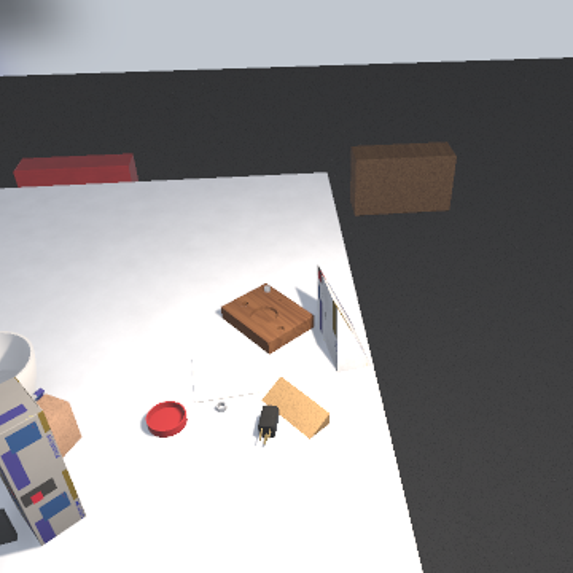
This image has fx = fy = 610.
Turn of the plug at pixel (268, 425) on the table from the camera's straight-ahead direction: 10 deg
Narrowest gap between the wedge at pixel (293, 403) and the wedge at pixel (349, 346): 8.8 centimetres
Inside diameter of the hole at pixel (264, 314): 5.1 centimetres
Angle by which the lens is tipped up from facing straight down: 53 deg
